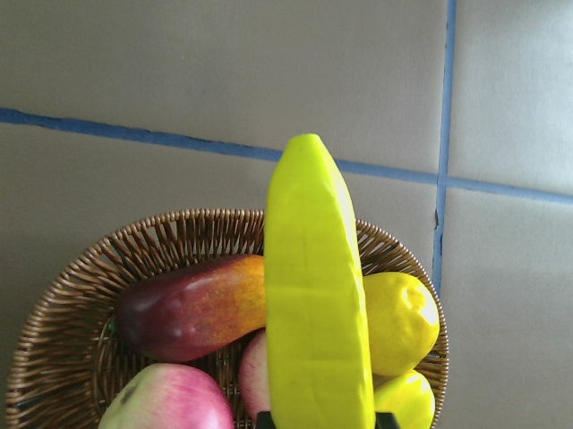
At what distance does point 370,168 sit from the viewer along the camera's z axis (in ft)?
1.234

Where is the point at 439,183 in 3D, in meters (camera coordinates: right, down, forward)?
(0.146, -0.029, 0.400)

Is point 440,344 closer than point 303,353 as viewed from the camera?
No

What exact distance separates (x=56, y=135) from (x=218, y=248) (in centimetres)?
14.1

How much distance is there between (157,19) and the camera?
321mm

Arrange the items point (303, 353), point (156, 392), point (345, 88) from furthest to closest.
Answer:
point (345, 88)
point (156, 392)
point (303, 353)

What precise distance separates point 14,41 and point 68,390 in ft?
0.796

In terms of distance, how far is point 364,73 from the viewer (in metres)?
0.378

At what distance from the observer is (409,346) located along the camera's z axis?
288 mm

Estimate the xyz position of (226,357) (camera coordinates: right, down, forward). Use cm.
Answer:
(-4.5, 10.6, 30.5)

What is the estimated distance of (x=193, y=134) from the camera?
32.7cm

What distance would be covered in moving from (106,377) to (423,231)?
0.954 ft

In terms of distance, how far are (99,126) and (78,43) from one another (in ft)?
0.205

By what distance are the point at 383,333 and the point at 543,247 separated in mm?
261

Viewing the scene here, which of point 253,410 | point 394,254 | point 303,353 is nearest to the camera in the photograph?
point 303,353

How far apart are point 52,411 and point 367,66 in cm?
36.1

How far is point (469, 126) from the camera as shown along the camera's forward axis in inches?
16.30

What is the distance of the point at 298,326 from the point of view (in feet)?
0.427

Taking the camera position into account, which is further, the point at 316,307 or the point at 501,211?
the point at 501,211

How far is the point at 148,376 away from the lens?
0.249 m

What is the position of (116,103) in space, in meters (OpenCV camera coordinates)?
(-0.128, -0.082, 0.309)

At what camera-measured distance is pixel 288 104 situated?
35.3cm

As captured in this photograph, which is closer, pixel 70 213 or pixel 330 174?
pixel 330 174
